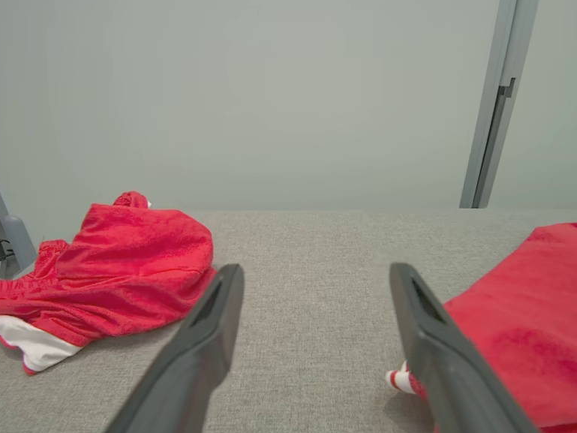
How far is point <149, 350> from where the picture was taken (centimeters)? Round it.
It's 26 cm away.

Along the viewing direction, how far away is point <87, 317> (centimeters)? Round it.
Approximately 25 cm.

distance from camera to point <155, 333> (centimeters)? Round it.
27 cm, roughly.

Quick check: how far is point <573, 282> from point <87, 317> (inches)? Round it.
It comes to 14 in.

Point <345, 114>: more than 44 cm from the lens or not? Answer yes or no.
yes

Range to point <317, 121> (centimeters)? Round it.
Approximately 70 cm.

